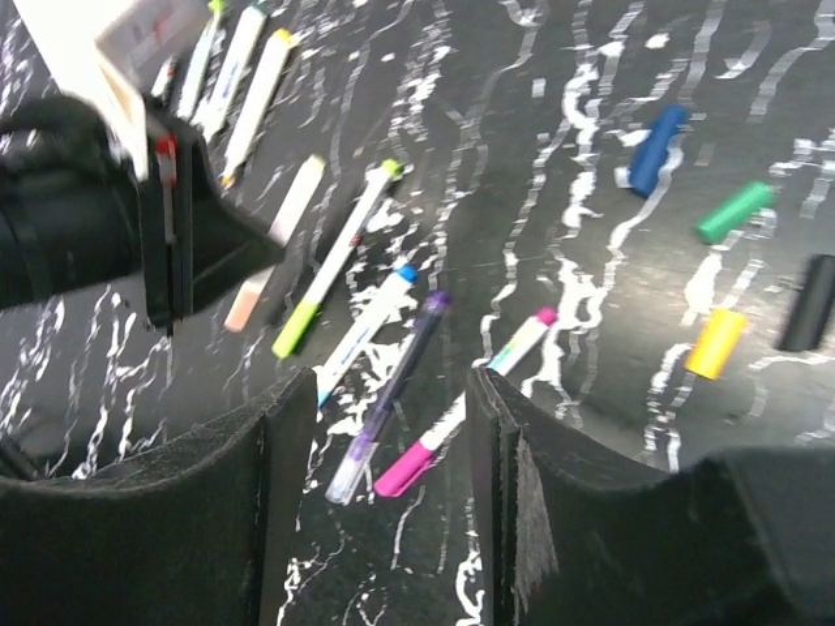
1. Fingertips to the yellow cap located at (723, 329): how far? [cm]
Around 15.8 centimeters.
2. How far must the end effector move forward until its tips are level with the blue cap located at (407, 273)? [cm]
Around 12.5 centimeters.
